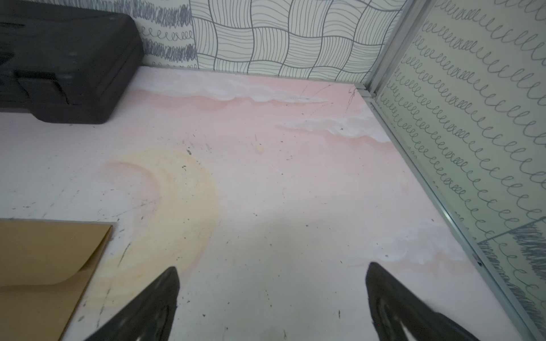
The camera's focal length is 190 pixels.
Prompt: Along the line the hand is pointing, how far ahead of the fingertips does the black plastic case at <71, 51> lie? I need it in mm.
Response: 181 mm

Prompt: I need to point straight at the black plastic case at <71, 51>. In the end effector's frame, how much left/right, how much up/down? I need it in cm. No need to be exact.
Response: Left by 23 cm, then up by 10 cm

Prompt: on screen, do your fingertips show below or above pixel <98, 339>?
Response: Above

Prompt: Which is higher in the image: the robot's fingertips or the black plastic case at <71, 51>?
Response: The black plastic case at <71, 51>

